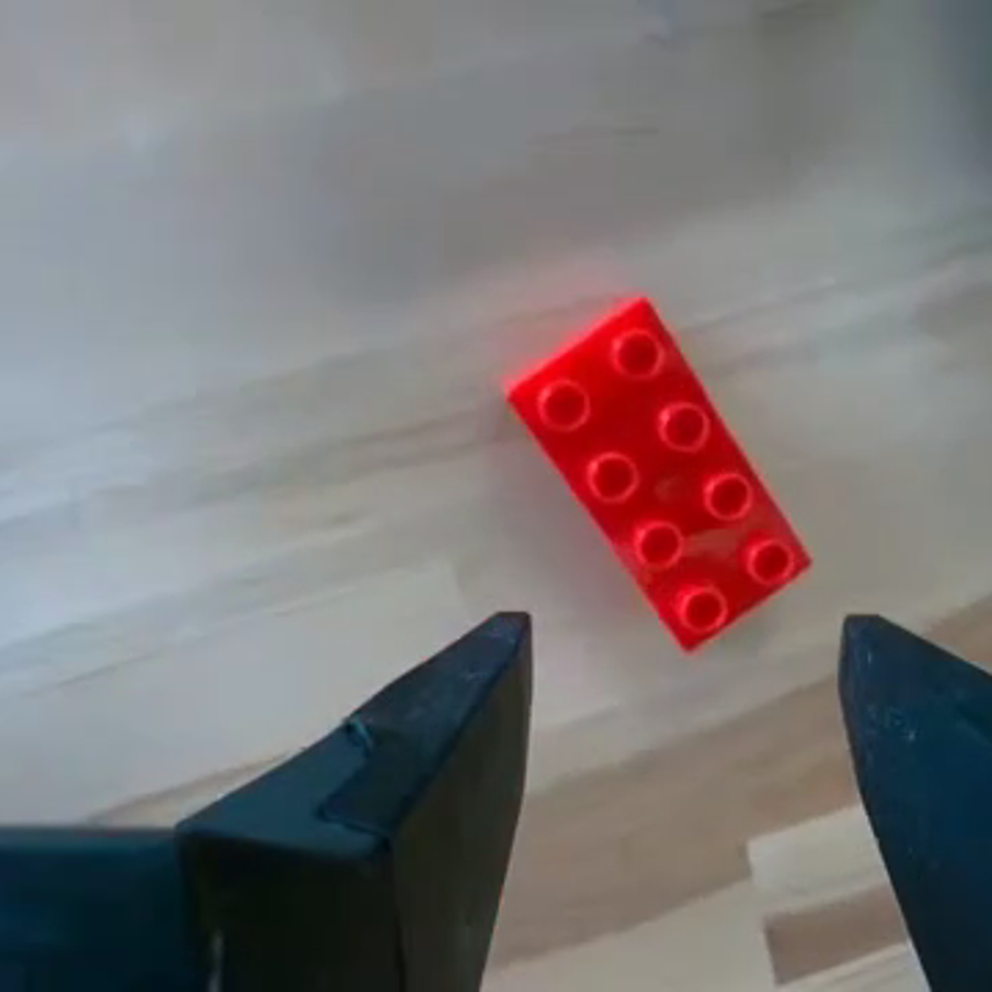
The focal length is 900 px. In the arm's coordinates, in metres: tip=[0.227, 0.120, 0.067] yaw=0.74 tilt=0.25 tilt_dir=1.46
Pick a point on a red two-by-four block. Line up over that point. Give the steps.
Red two-by-four block: at (657, 472)
Where the gripper would land: (610, 540)
Error right in the image ≈ 0.009 m
Error up in the image ≈ 0.013 m
Image right, in the arm's axes = (cos(yaw), sin(yaw)) = (cos(0.74), sin(0.74)) = (0.738, 0.674)
Image up, in the arm's axes = (-sin(yaw), cos(yaw)) = (-0.674, 0.738)
Move = error right × image right + error up × image up = 0.009 × (0.738, 0.674) + 0.013 × (-0.674, 0.738) = (-0.002, 0.016) m
Goal = tip + move = (0.227, 0.120) + (-0.002, 0.016) = (0.225, 0.136) m
Length of the move = √((-0.002)² + 0.016²) = 0.016 m
Already lined up (within 0.02 m)? 0.016 < 0.02, so yes
